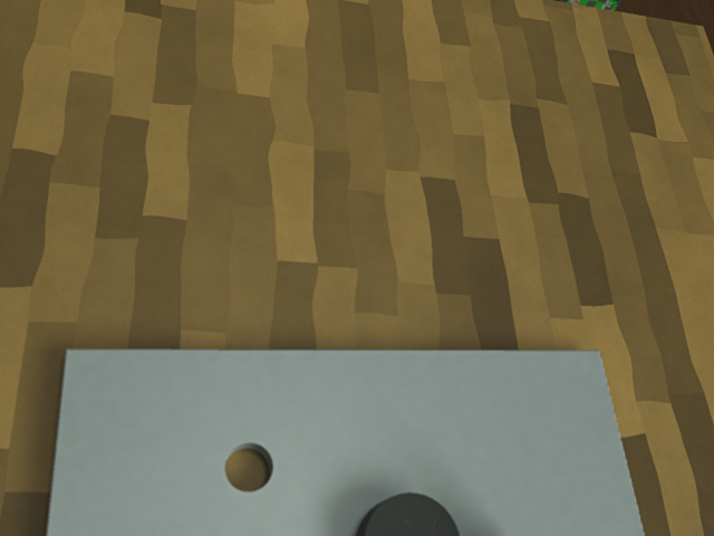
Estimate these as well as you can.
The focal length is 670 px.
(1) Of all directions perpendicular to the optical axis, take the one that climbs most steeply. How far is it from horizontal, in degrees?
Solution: 30°
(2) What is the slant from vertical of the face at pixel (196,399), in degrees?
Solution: 90°
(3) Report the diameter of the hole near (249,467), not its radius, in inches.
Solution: 0.6 inches
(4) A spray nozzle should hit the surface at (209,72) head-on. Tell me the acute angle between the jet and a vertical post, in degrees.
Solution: 0°
